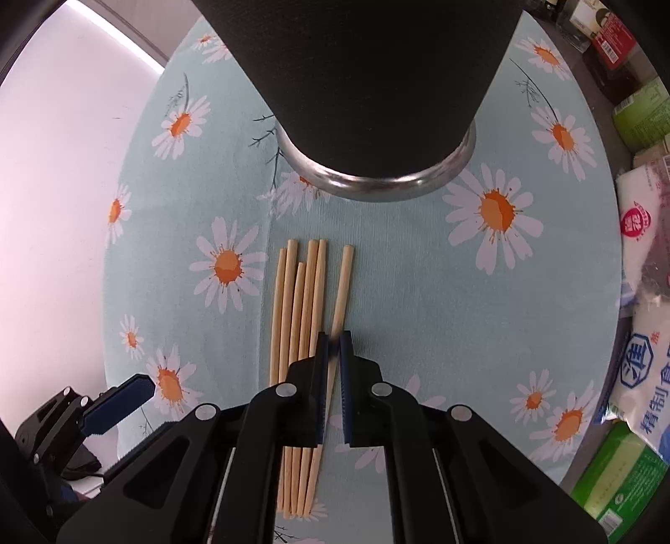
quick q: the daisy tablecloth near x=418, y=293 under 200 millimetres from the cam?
Yep
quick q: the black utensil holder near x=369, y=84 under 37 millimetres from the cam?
Nope
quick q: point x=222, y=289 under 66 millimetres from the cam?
Nope
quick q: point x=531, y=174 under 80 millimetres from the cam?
Nope
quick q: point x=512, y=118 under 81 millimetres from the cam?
Nope
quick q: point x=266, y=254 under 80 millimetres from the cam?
Nope
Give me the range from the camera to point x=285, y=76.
56 millimetres
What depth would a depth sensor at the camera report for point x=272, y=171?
137 millimetres
